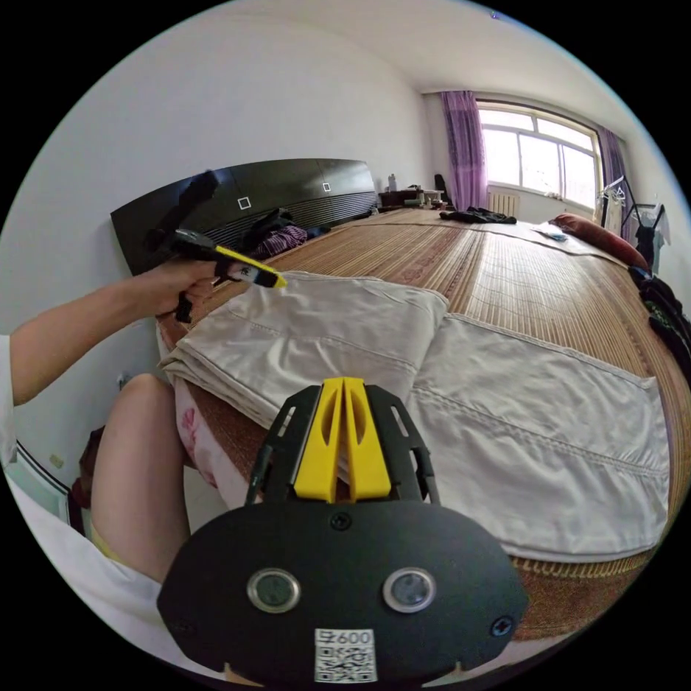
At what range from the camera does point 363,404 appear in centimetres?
9.2

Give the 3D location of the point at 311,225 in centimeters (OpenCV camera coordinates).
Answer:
(-26.2, -93.7, 145.3)

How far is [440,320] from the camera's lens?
28.3 centimetres

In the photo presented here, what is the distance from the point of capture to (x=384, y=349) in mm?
230

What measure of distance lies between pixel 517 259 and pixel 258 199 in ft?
4.723

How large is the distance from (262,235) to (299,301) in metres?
0.810

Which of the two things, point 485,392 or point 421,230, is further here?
point 421,230

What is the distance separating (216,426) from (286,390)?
0.115 meters

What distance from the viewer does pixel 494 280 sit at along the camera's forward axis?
0.386 m

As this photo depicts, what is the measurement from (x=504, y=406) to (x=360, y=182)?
227.0 centimetres

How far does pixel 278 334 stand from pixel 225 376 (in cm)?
9.9

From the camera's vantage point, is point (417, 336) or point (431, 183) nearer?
point (417, 336)

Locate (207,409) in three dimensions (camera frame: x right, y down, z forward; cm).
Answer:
(-19.6, 8.9, 24.6)

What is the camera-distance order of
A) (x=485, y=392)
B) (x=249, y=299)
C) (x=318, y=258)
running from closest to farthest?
(x=485, y=392) < (x=249, y=299) < (x=318, y=258)

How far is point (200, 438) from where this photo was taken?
231mm

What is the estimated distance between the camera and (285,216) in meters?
1.074

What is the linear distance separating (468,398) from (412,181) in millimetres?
3462

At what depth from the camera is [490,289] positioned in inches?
14.14

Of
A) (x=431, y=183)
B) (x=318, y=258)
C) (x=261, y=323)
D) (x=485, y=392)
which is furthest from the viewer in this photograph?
(x=431, y=183)

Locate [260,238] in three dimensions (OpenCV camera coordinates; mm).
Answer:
(-429, -548, 928)

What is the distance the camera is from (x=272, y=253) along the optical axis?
0.889m

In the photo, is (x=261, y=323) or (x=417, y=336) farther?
(x=261, y=323)

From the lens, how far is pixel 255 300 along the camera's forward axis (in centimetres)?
41.2
